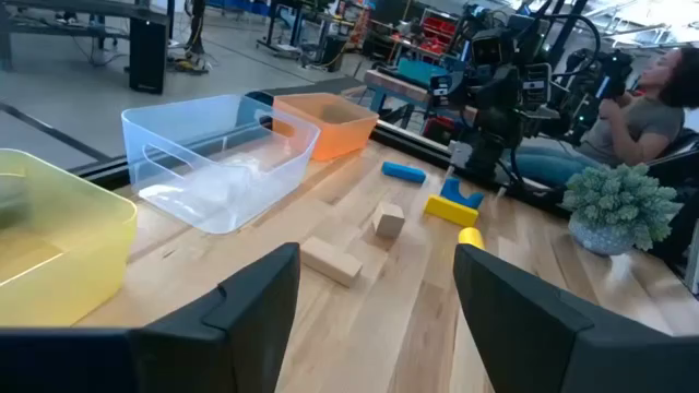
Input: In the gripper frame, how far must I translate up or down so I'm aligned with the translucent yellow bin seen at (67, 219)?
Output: Down by 49 millimetres
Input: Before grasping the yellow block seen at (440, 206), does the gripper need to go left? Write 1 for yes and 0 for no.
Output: 0
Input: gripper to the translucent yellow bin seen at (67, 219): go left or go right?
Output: Left
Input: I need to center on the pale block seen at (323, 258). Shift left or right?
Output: Left
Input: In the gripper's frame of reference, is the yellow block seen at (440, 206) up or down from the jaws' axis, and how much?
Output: Down by 133 millimetres
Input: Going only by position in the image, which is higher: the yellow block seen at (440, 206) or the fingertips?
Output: The yellow block seen at (440, 206)
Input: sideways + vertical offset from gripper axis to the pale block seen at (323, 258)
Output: Left by 38 millimetres, then down by 113 millimetres
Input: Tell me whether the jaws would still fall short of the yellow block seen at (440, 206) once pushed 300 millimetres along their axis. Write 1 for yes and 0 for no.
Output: 1
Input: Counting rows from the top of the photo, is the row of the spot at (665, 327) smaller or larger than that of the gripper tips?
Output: Larger
